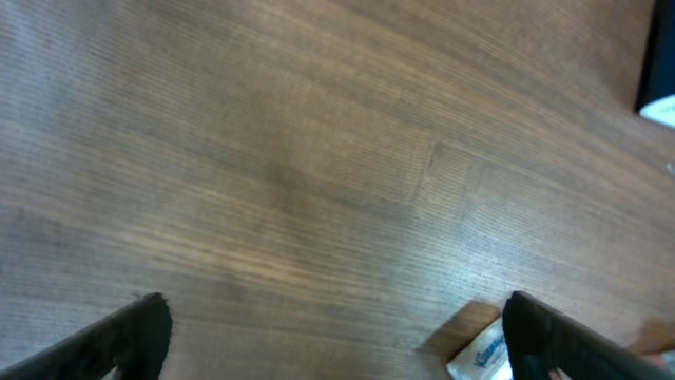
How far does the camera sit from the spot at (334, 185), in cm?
17.3 cm.

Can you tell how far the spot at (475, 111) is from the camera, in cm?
19.9 cm.

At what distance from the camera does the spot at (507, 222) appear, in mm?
213 mm.

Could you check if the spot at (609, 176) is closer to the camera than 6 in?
No.

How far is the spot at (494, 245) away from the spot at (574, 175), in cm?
8.1 cm.

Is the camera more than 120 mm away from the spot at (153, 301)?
No.

